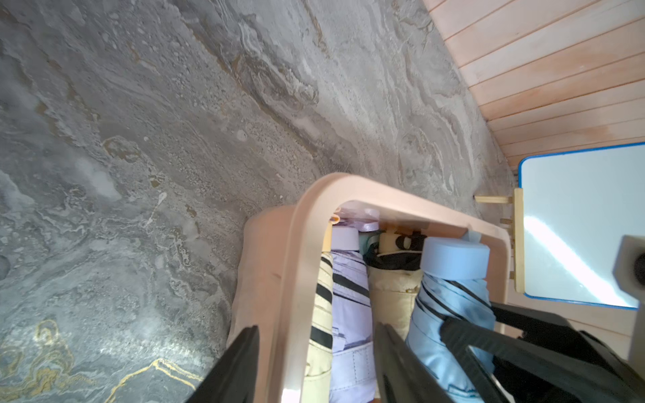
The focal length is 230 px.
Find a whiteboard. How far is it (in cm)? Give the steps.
Position in the image: (583, 188)
Endpoints: (581, 151), (581, 302)
Apparent span = 302 − 151 = 151 px
Real span ≈ 28.6 cm
Distance from the camera = focal length × real span / apparent span = 230 × 28.6 / 151 = 43.6 cm
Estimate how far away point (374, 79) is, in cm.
32.9
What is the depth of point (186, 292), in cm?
19.6
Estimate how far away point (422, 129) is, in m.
0.405
